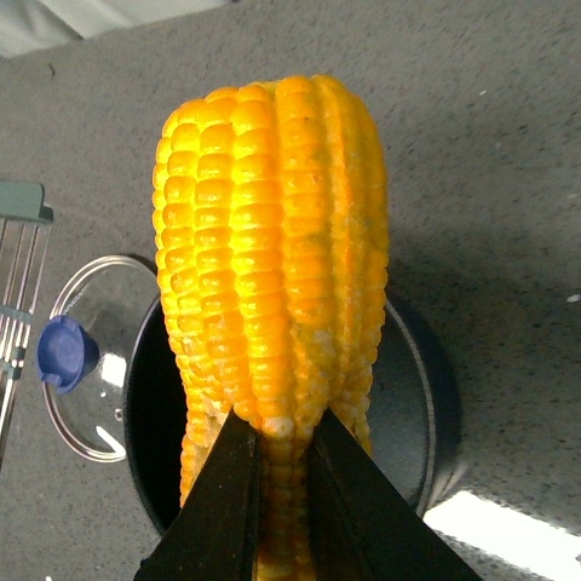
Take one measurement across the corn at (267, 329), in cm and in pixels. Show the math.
Actual size ≈ 4.3 cm
Opposite edges: (169, 333), (380, 325)
Apparent size = √((380 - 169)² + (333 - 325)²) = 211 px
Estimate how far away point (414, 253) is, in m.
0.270
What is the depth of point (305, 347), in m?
0.086
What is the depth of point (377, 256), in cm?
9.4
